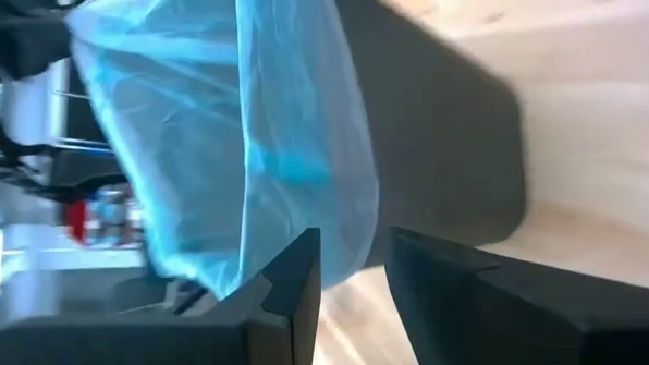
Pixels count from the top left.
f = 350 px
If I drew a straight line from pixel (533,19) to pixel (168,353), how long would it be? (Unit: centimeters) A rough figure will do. 34 centimeters
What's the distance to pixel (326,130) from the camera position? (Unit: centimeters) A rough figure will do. 14 centimeters
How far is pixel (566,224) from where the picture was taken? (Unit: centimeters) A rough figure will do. 25 centimeters
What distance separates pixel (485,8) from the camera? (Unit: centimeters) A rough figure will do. 32 centimeters
